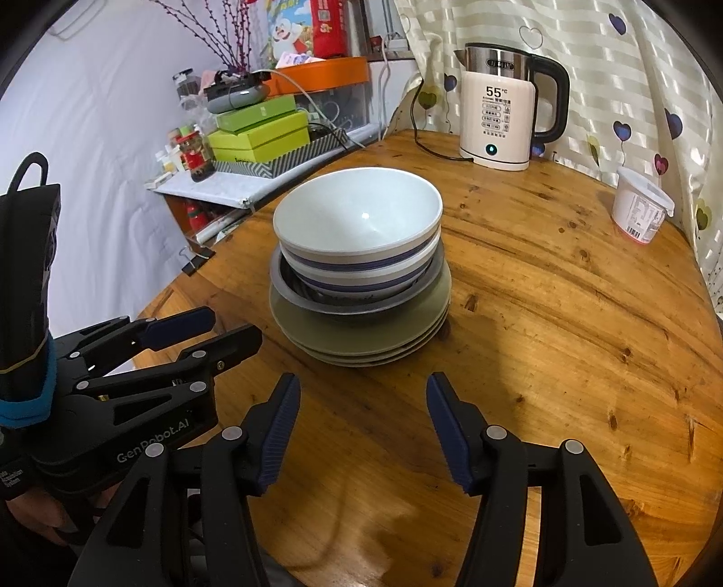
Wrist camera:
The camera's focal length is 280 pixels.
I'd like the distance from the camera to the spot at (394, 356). Around 19.3 centimeters.
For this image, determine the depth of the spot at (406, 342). It's 18.1 centimeters away.
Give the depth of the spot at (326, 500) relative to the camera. Estimated at 14.8 centimeters.
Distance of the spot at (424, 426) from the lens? It's roughly 17.4 centimeters from the lens.
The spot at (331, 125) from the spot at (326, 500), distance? I'd say 71.6 centimeters.
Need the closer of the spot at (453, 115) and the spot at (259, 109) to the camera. The spot at (259, 109) is nearer.
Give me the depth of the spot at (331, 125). 57.6 centimeters or so.
